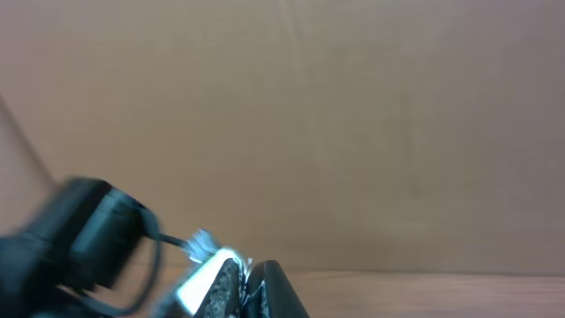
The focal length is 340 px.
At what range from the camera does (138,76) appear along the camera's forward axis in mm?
576

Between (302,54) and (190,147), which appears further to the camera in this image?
(190,147)

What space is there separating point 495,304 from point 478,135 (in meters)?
0.276

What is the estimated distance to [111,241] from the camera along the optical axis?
0.211 meters

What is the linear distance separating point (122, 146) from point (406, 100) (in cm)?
54.9

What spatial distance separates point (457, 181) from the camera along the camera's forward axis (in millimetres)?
531

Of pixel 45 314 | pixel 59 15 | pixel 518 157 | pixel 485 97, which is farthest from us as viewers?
pixel 59 15

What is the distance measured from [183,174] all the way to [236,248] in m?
0.209

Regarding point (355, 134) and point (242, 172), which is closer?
point (355, 134)

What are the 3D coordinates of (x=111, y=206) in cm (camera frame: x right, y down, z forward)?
(-11.5, 3.2, 21.8)

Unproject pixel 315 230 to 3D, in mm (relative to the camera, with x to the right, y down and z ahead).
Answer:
(62, 139, 662)

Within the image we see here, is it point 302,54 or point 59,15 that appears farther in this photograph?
point 59,15

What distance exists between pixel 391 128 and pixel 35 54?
66.9 cm

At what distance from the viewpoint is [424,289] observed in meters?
0.606

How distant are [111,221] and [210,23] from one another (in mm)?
371

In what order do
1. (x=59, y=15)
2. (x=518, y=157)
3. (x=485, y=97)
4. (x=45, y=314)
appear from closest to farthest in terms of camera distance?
(x=45, y=314)
(x=485, y=97)
(x=518, y=157)
(x=59, y=15)

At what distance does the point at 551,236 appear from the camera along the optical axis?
54.0 centimetres

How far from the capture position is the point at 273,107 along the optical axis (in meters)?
0.542

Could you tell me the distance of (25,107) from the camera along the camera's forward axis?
2.294 feet

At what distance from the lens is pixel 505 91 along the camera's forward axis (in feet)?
1.461

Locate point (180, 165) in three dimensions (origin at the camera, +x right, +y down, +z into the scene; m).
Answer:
(-0.206, 0.012, 0.666)

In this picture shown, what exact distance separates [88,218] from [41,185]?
80.8cm

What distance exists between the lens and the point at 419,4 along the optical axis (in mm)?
416
